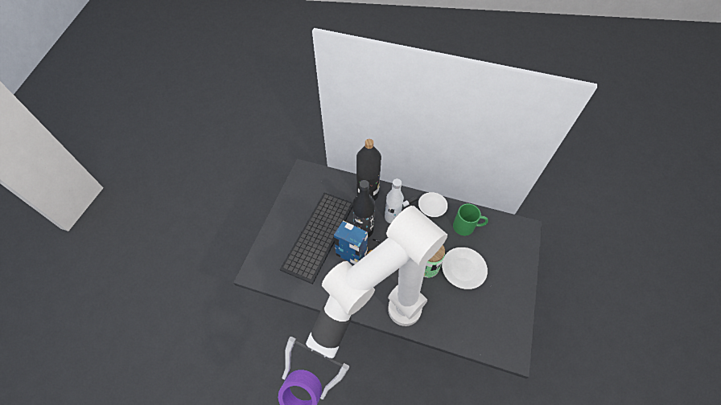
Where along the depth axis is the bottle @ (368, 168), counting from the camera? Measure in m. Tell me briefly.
Looks like 1.37 m.

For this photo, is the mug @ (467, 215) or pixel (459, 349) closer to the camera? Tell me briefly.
Closer: pixel (459, 349)

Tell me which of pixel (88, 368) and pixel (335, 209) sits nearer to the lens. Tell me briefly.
Pixel (335, 209) is nearer.

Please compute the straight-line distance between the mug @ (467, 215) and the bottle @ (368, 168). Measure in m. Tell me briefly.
I'd say 0.43 m.

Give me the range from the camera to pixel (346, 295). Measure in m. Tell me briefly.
I'd say 0.87 m.

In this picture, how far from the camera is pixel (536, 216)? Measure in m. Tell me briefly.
Estimated at 2.23 m.

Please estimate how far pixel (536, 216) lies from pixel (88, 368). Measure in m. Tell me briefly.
About 2.36 m.

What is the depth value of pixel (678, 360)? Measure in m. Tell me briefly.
Depth: 1.82 m.

